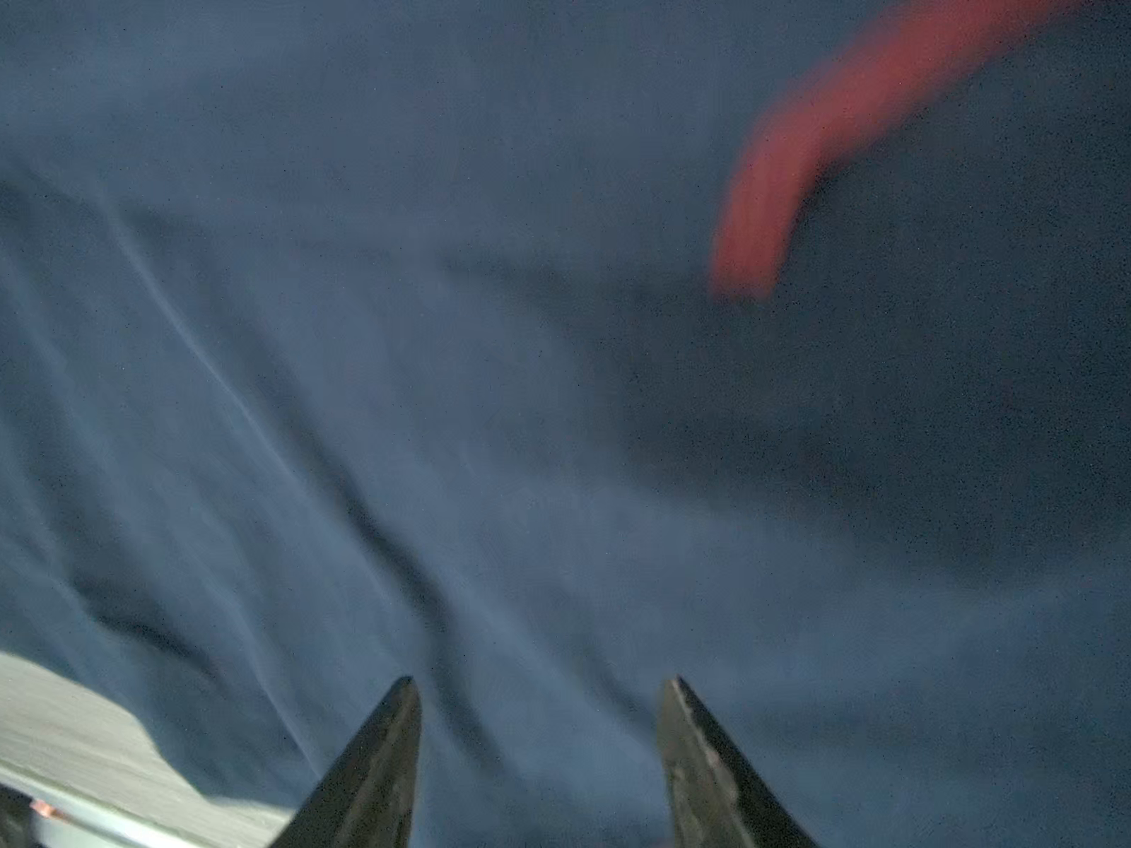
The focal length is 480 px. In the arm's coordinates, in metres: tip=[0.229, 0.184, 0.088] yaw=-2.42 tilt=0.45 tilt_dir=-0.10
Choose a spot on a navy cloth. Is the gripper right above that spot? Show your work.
Navy cloth: at (338, 410)
Going straight down, the gripper lands at: (611, 555)
Error right in the image: about -0.103 m
Error up in the image: about 0.042 m
Image right, in the arm's axes = (cos(yaw), sin(yaw)) = (cos(-2.42), sin(-2.42)) = (-0.751, -0.661)
Image up, in the arm's axes = (-sin(yaw), cos(yaw)) = (0.661, -0.751)
Move = error right * image right + error up * image up = -0.103 * (-0.751, -0.661) + 0.042 * (0.661, -0.751) = (0.105, 0.037) m
Goal = tip + move = (0.229, 0.184) + (0.105, 0.037) = (0.334, 0.221) m
Length of the move = sqrt(0.105^2 + 0.037^2) = 0.111 m
Lined up (within 0.02 m)? 0.111 >= 0.02, so no
